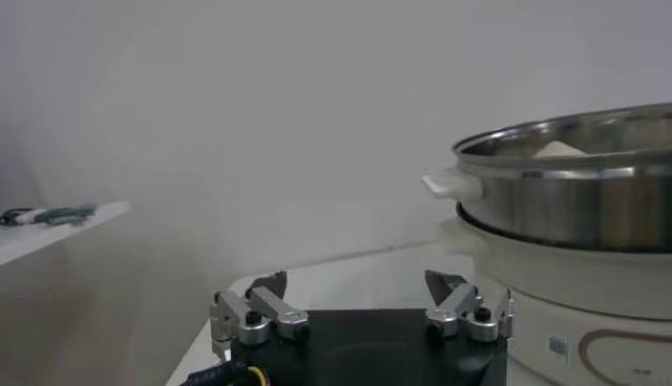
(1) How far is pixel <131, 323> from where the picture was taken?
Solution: 73.0 cm
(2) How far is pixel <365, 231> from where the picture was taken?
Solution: 68.8 cm
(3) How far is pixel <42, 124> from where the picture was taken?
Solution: 62.9 cm
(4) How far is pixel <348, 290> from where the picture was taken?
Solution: 57.3 cm
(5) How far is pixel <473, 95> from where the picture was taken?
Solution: 62.9 cm
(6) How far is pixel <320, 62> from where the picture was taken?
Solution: 61.1 cm
